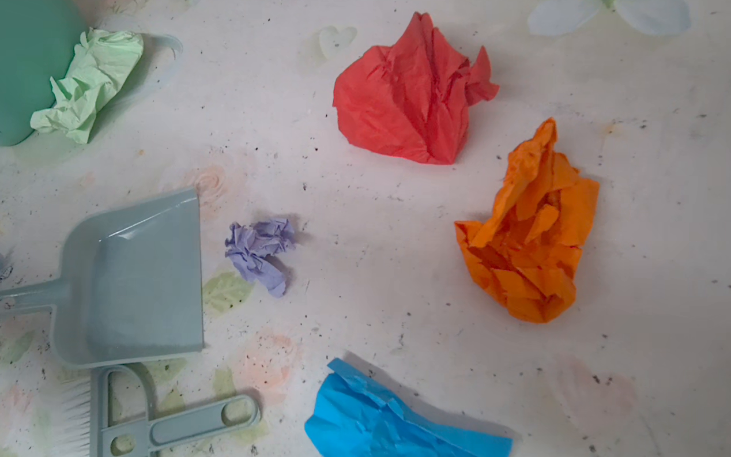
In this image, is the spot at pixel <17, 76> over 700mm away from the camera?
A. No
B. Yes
A
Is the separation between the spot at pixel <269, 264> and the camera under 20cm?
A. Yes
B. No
B
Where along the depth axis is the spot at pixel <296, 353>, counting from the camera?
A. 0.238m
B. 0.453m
A
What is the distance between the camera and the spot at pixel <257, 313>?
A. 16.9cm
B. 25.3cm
B
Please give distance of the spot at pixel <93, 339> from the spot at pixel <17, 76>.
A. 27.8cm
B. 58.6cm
A
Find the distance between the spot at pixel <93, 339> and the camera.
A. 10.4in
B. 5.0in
A
